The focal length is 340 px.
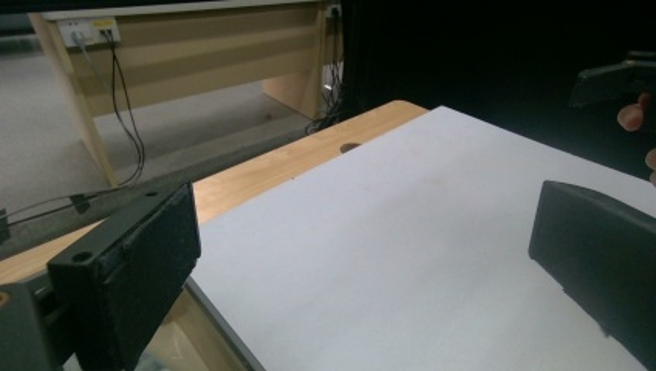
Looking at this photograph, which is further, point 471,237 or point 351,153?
point 351,153

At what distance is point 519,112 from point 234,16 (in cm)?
120.9

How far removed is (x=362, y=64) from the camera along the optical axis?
1545 millimetres

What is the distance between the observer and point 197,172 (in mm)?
1579

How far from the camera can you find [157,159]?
5.388 feet

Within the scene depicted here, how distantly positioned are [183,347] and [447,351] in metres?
0.215

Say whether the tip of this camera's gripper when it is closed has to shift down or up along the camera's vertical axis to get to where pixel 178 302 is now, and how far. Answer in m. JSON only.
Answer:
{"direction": "down", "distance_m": 0.083}

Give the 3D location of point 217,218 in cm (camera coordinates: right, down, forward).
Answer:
(-12.6, 4.0, 38.8)

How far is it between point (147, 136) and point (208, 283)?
1.764 m

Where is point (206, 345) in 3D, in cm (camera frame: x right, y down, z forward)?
(-8.5, 11.4, 23.6)

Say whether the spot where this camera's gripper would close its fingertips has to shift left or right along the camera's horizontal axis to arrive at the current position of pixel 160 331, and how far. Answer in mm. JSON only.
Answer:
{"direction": "left", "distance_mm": 147}

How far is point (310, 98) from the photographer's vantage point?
202.4 centimetres

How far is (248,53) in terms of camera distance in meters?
1.600

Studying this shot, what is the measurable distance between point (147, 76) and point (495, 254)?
1.426 meters

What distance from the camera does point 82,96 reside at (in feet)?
4.038

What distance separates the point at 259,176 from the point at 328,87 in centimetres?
167.5

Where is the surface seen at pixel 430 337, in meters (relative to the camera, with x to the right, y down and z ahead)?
(0.089, 0.131, 0.285)

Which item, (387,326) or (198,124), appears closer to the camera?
(387,326)

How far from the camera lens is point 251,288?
31.6 centimetres

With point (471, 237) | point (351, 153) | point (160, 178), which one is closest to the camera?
point (471, 237)

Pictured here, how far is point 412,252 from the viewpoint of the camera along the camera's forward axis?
0.362m

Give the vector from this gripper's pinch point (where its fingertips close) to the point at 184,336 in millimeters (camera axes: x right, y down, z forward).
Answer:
(-126, 117, 158)

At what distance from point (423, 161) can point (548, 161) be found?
20.8cm

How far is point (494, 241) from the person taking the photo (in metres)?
0.382

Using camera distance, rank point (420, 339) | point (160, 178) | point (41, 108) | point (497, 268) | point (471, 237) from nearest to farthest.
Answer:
point (420, 339) → point (497, 268) → point (471, 237) → point (160, 178) → point (41, 108)

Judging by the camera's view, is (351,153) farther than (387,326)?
Yes

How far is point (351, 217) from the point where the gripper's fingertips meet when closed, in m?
0.292
